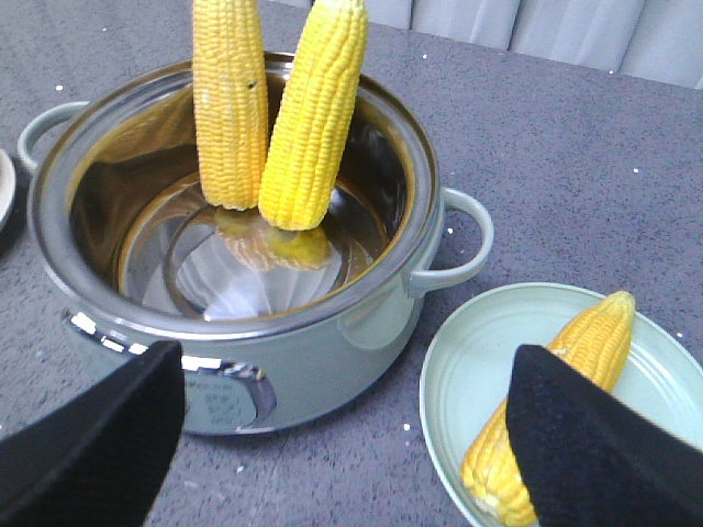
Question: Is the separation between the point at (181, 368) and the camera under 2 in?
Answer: nope

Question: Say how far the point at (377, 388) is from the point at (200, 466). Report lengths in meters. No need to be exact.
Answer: Around 0.13 m.

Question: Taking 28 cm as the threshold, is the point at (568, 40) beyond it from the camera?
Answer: yep

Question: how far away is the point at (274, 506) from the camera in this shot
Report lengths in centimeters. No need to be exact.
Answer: Depth: 34 cm.

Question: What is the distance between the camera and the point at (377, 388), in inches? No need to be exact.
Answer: It's about 15 in away.

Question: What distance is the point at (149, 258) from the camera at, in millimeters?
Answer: 398 mm.

